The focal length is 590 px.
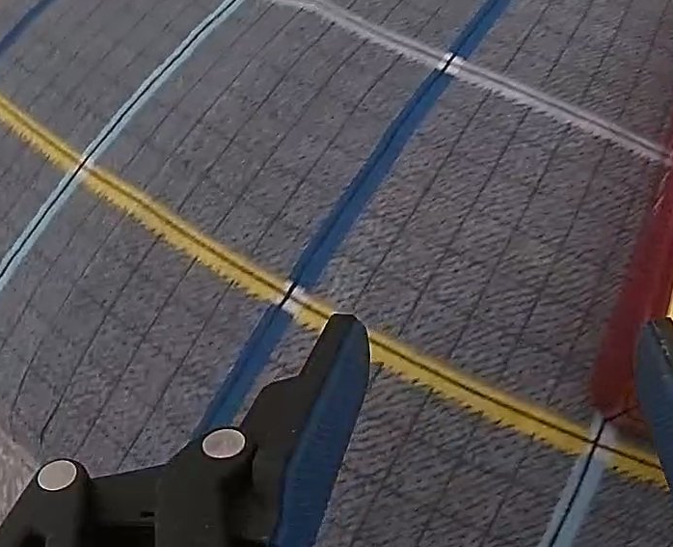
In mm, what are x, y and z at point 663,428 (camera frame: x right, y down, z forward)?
(52, 28, 85)

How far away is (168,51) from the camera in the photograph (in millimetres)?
236

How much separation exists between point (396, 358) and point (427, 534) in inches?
2.10

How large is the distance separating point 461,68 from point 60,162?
166 millimetres

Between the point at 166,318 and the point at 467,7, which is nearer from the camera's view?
the point at 166,318

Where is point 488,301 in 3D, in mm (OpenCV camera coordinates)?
(46, 9, 179)

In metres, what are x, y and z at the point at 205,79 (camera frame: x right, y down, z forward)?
(-0.055, -0.074, 0.226)

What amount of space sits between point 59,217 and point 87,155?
0.027 meters

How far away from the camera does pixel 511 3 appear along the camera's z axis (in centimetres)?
22.5

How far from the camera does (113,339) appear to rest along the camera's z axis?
19.0 cm

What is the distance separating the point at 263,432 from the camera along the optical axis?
0.088m

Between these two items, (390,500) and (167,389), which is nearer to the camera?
(390,500)

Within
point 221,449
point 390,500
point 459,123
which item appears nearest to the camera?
point 221,449

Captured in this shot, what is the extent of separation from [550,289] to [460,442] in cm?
5.6

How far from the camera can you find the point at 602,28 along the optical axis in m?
0.215

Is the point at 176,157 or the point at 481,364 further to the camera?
the point at 176,157

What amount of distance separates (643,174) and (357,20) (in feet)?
0.429

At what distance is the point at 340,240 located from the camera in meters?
0.193

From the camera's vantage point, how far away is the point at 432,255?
18.6cm

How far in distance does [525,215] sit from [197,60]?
14.7 centimetres

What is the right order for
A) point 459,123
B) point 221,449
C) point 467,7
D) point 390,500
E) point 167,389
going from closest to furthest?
point 221,449
point 390,500
point 167,389
point 459,123
point 467,7

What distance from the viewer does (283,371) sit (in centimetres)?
17.9

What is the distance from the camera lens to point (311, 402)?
0.305ft
